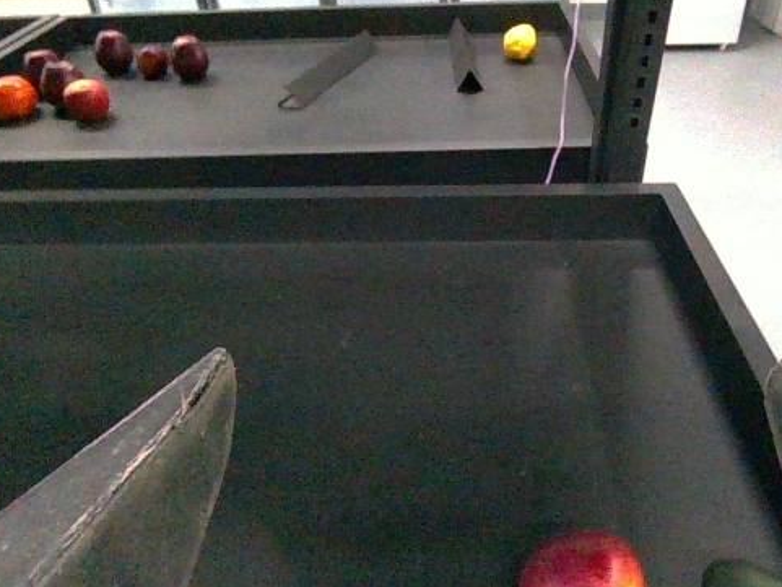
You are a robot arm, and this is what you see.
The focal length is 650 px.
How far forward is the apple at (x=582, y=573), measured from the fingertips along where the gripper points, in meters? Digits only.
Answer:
0.169
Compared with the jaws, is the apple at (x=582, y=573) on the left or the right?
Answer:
right
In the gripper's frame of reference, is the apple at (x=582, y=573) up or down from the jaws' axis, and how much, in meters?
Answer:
down by 0.321
